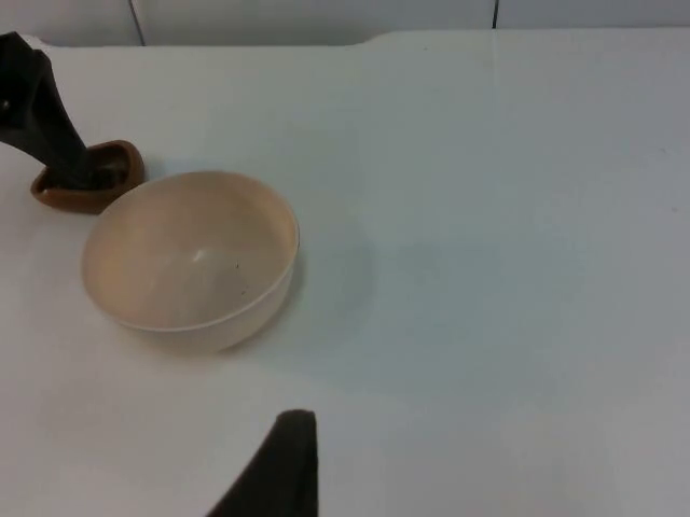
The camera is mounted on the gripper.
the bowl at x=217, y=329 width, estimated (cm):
14.4
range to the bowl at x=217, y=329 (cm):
40.6
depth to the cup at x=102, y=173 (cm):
57.0
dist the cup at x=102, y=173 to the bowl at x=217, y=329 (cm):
24.2
